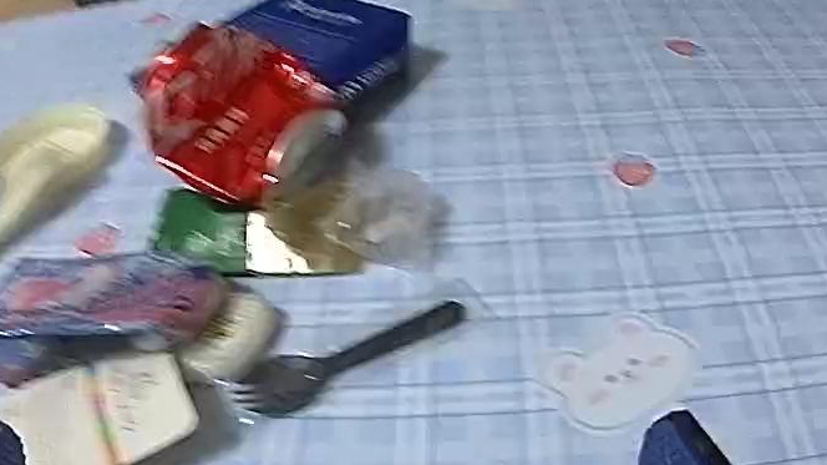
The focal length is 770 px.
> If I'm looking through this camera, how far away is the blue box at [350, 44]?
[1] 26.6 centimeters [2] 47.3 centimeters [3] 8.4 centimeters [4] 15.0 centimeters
[2] 47.3 centimeters
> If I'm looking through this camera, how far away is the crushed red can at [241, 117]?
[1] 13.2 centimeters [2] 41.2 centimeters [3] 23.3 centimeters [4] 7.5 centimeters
[2] 41.2 centimeters
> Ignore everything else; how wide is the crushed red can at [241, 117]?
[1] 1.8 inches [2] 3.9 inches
[2] 3.9 inches
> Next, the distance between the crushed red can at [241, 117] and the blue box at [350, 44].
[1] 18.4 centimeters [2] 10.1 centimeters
[2] 10.1 centimeters
